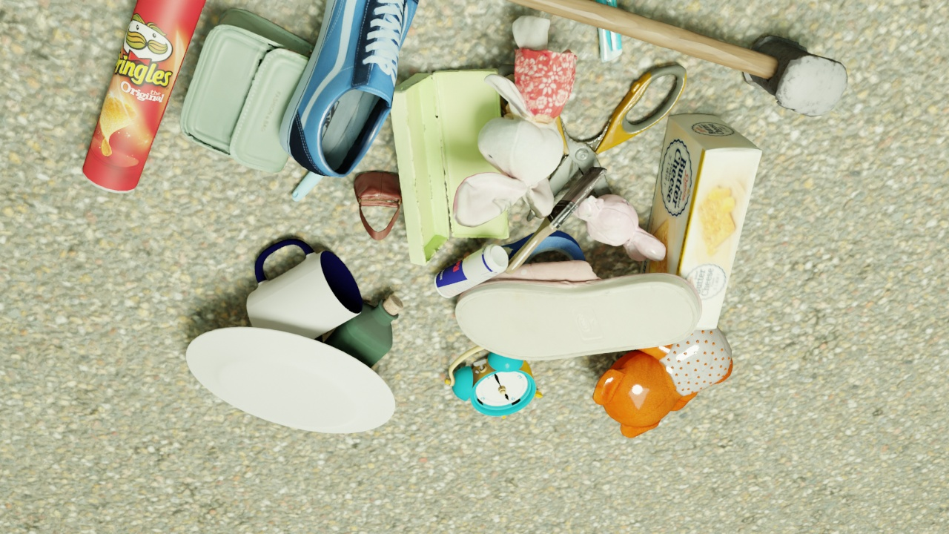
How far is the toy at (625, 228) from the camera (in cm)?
73.4
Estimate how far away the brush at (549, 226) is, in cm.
71.8
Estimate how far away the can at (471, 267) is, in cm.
74.7
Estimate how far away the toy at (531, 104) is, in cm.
63.6
